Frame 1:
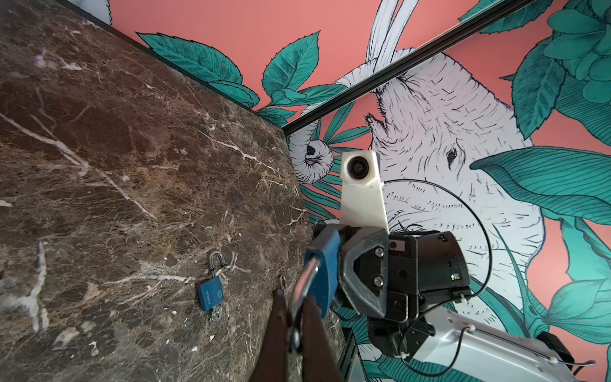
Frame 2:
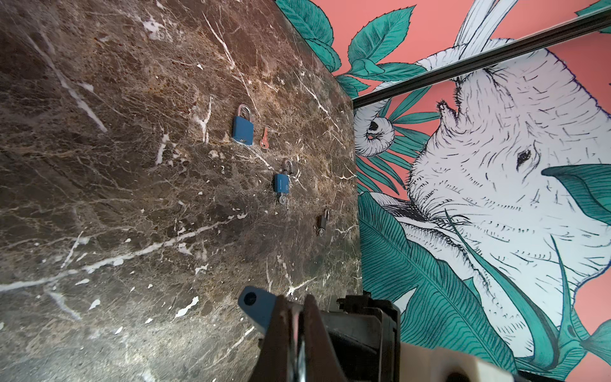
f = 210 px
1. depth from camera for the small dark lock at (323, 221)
approximately 56.2 cm
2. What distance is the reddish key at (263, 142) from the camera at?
approximately 41.2 cm
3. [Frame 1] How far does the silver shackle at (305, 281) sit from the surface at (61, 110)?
approximately 33.3 cm
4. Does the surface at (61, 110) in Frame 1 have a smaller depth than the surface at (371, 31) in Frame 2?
yep
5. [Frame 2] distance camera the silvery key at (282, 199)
approximately 44.0 cm
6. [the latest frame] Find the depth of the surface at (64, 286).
approximately 18.7 cm
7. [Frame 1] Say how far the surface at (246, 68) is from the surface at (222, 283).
approximately 46.6 cm
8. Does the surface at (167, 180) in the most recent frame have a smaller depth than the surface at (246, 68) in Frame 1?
yep
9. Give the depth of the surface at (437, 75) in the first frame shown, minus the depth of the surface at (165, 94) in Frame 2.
40.1 cm
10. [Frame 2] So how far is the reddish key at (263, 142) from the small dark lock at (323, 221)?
approximately 25.9 cm
